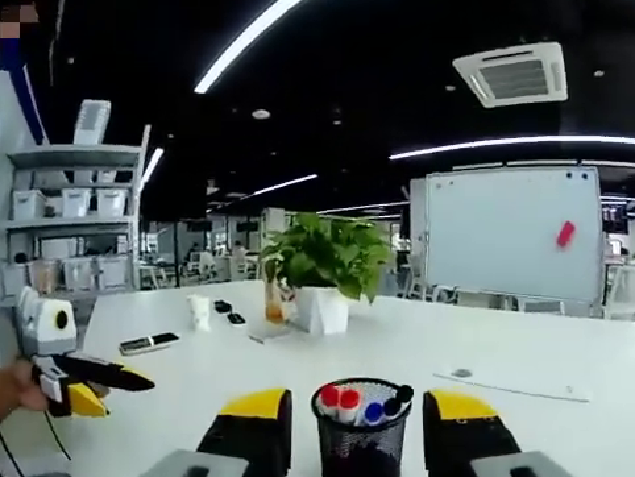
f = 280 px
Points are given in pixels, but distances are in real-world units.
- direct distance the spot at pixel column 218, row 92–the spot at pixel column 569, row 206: 3.28 metres
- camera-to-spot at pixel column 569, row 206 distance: 0.81 metres
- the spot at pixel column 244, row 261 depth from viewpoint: 5.62 metres
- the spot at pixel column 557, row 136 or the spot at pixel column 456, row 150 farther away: The spot at pixel column 456, row 150
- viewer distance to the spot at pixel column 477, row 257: 1.15 metres
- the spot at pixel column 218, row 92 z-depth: 2.71 metres
